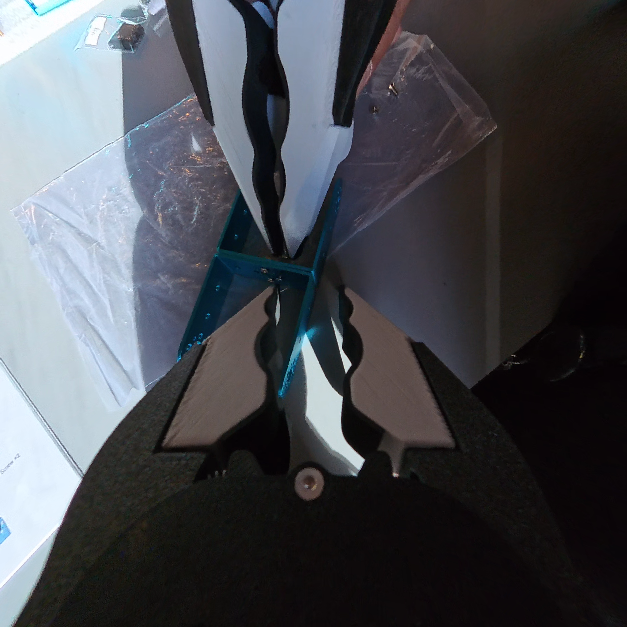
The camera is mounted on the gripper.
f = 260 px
Estimate the distance from the camera to the surface at (361,374).
Approximately 81 mm
Measured from the camera, is the surface at (572,297) farther than the surface at (133,221)? True or false?
False
Depth reading at the surface at (183,137)?
Approximately 196 mm
Going by depth from the camera, is the surface at (313,334) the nearer one relative to the surface at (47,201)? True or false?
True
What depth does the camera see the surface at (526,428) at?
Approximately 128 mm
Distance, the surface at (183,137) to the surface at (133,221)?
Approximately 74 mm
